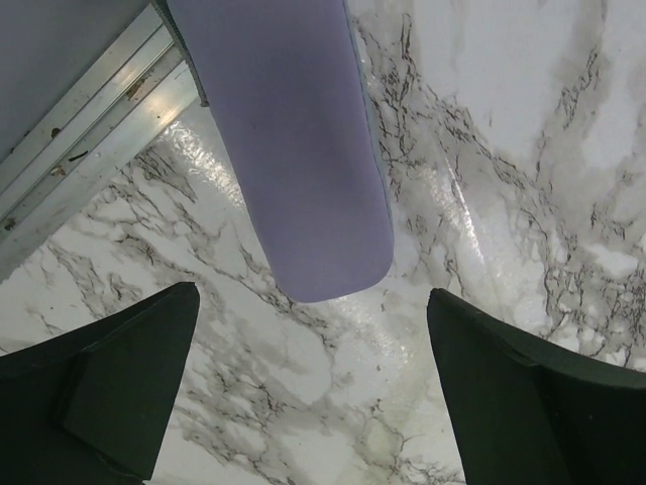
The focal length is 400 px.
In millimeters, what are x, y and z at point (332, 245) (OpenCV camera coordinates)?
(3, -1, 196)

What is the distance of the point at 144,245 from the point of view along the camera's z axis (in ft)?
0.822

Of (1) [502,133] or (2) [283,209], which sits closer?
(2) [283,209]

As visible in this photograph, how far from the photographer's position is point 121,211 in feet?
0.790

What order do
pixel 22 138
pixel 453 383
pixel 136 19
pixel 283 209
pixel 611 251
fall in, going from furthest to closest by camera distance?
pixel 611 251, pixel 22 138, pixel 136 19, pixel 283 209, pixel 453 383

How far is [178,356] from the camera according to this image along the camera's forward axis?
12.9 cm

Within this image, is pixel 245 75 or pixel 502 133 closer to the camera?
pixel 245 75

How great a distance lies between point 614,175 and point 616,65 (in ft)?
0.208

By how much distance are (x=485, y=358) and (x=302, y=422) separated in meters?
0.260

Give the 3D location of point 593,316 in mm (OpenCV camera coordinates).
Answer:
(192, 50, 282)

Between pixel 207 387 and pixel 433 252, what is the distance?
0.197m

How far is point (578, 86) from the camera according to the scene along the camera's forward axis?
0.707 feet

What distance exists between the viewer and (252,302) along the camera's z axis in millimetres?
270

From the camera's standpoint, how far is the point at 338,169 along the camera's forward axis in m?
0.180

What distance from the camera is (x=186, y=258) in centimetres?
25.5

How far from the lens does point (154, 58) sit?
0.736 feet

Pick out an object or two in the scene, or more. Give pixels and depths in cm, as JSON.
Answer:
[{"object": "lavender case", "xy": [303, 152], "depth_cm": 17.6}, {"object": "aluminium rail", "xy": [81, 152], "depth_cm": 24.1}]

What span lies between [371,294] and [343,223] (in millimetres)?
92
